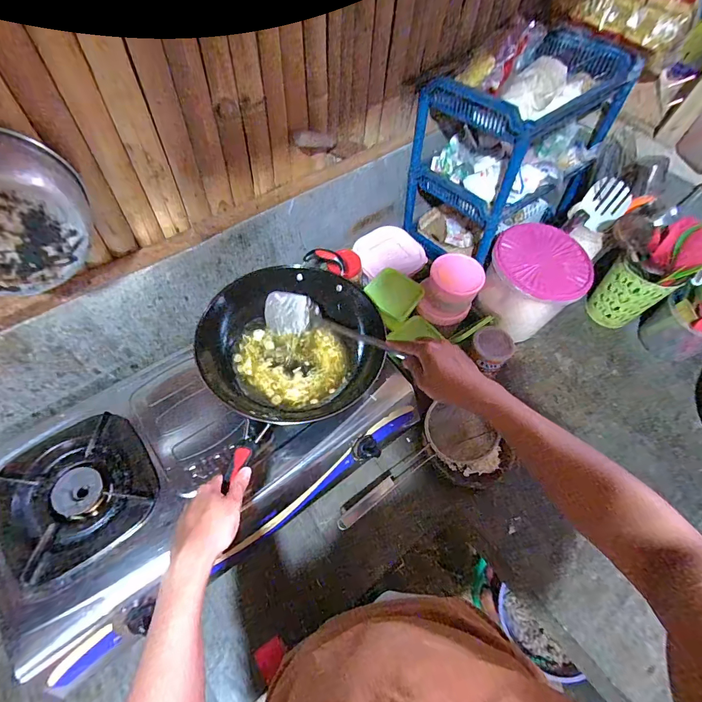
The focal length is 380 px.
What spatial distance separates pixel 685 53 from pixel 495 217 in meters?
0.533

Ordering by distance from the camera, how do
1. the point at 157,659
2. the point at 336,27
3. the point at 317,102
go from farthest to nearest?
the point at 317,102
the point at 336,27
the point at 157,659

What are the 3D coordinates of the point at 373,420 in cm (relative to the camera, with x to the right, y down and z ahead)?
(4.2, 12.8, 70.8)

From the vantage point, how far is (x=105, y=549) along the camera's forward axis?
56.5 cm

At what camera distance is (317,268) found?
2.394 ft

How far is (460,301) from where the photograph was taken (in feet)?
2.666

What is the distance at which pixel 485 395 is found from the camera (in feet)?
1.470

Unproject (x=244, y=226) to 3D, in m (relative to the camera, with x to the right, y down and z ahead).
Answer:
(-0.199, -0.233, 0.718)

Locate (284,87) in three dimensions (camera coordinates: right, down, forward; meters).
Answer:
(-0.104, -0.410, 0.596)

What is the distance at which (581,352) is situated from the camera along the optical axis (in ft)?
3.009

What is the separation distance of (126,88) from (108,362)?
0.470 metres

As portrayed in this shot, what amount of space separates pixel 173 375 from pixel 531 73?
83.9cm

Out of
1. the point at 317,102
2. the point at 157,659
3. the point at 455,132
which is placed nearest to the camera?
the point at 157,659

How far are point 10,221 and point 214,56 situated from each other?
324 mm

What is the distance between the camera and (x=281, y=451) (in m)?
0.655

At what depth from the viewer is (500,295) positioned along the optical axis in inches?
33.40

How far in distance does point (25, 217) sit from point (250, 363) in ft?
1.208

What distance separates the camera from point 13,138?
0.417 meters

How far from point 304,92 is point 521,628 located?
1.370 meters

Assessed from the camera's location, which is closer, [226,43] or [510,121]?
[226,43]

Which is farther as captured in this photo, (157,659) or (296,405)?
(296,405)

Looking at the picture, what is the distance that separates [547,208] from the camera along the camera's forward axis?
1.041 m

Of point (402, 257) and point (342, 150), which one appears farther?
point (402, 257)
